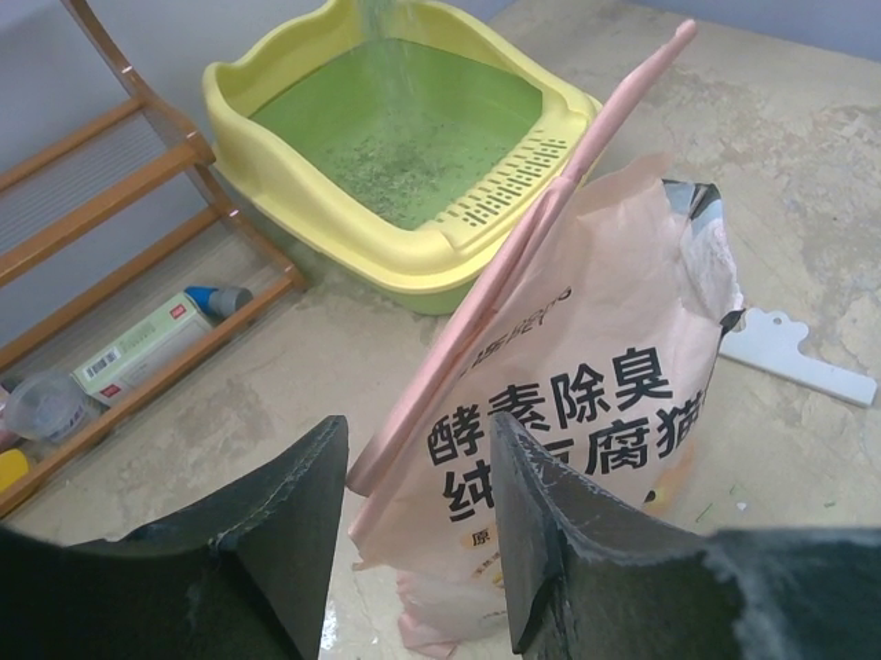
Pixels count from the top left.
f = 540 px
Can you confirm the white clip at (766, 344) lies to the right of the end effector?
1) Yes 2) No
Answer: 1
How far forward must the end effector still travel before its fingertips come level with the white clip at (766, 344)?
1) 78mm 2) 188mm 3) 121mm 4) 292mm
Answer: 2
